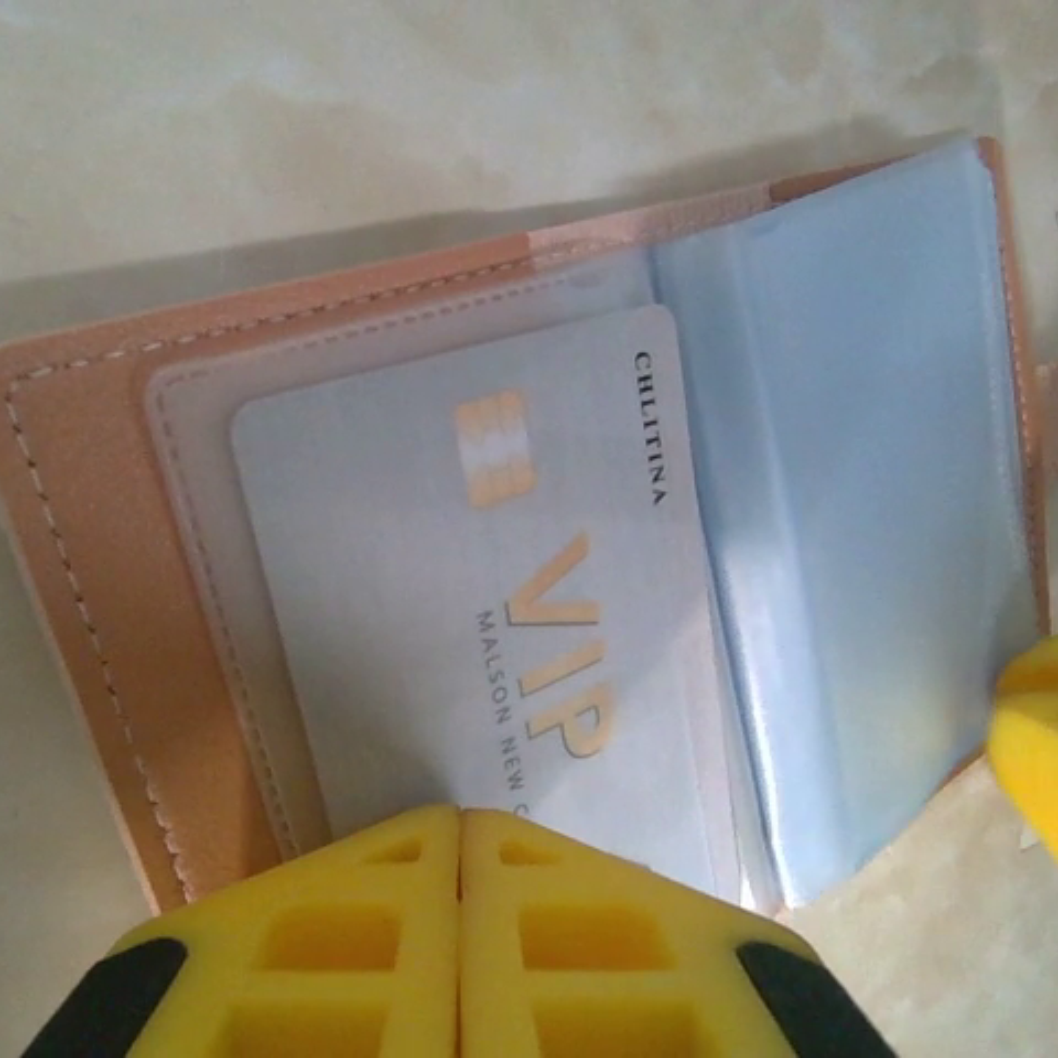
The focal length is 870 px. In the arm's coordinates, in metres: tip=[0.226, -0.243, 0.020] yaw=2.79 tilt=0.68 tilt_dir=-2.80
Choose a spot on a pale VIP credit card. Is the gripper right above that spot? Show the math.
Pale VIP credit card: pixel (474, 516)
Going straight down, the gripper lands at: (422, 828)
Gap right in the image ≈ 0.000 m
Gap up in the image ≈ 0.036 m
Image right, in the arm's axes = (cos(yaw), sin(yaw)) = (cos(2.79), sin(2.79)) = (-0.939, 0.344)
Image up, in the arm's axes = (-sin(yaw), cos(yaw)) = (-0.344, -0.939)
Move = gap right × image right + gap up × image up = 0.000 × (-0.939, 0.344) + 0.036 × (-0.344, -0.939) = (-0.012, -0.034) m
New position = tip + move = (0.226, -0.243) + (-0.012, -0.034) = (0.214, -0.277) m
Distance to move = √((-0.012)² + (-0.034)²) = 0.036 m
Lined up (within 0.02 m)? 0.036 ≥ 0.02, so no
